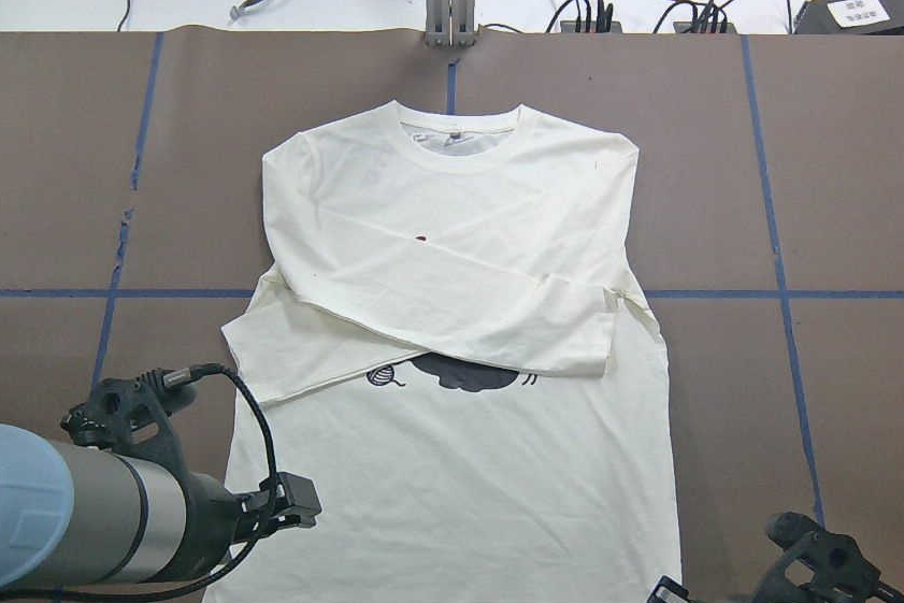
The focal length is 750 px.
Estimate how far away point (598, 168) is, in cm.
95.2
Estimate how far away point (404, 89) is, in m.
1.012
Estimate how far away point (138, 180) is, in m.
0.946
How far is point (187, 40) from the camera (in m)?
1.024
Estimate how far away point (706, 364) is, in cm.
87.0
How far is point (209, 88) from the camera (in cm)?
99.8
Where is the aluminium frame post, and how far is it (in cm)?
(449, 22), 98.9 cm
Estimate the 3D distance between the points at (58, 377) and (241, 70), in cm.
47.8
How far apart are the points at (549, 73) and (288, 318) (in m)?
0.492
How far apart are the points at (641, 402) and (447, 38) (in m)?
0.561
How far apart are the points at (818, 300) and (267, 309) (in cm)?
65.7
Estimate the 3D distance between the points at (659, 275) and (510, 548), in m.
0.376
